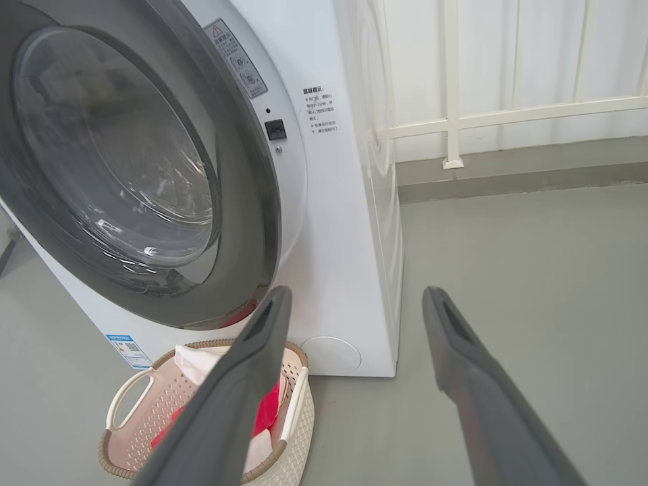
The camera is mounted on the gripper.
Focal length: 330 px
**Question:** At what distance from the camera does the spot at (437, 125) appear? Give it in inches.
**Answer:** Roughly 47.6 inches.

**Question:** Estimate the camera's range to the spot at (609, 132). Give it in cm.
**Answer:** I'd estimate 115.1 centimetres.

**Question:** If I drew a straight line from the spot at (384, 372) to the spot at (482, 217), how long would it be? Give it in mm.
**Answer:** That's roughly 696 millimetres.

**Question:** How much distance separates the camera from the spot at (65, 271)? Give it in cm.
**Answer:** Somewhere near 61.7 centimetres.

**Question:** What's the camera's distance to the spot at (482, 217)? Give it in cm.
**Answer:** Maybe 104.7 centimetres.

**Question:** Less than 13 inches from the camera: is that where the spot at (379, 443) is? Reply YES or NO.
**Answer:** NO

